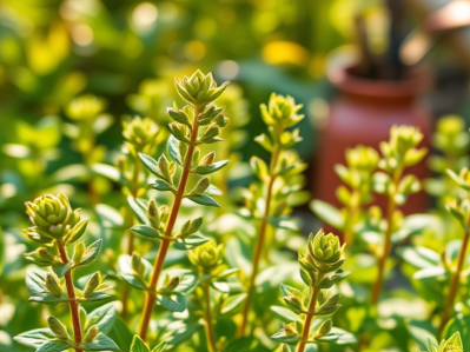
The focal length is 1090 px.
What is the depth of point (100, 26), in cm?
117.6
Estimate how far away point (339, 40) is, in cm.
124.3
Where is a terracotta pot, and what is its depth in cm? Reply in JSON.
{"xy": [370, 125], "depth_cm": 94.6}
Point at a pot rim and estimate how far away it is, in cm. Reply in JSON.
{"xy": [382, 86], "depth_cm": 96.1}
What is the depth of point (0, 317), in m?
0.513
